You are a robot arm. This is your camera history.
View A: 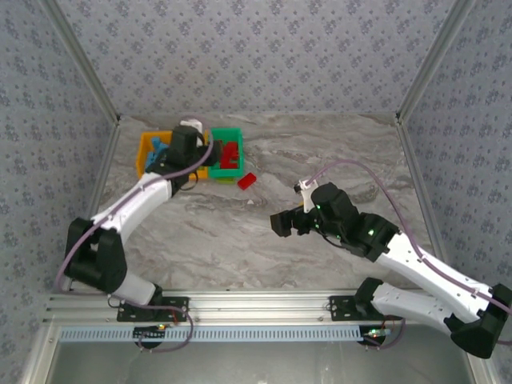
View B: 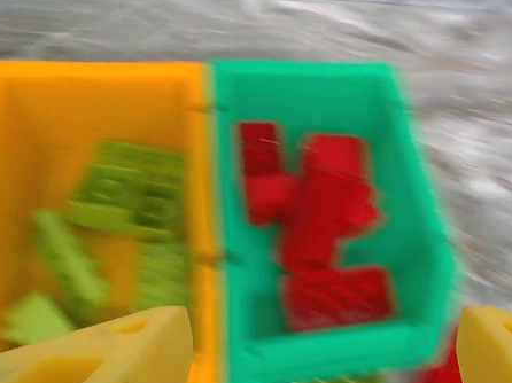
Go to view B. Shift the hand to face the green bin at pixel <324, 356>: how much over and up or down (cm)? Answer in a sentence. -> In the wrist camera view, aligning the jaws with the green bin at pixel <324, 356> takes a move of 0.1 cm right and 12.3 cm down.
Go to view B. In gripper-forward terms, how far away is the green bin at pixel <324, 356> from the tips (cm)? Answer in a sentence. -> Along where the gripper points, the separation between its tips and the green bin at pixel <324, 356> is 10.1 cm.
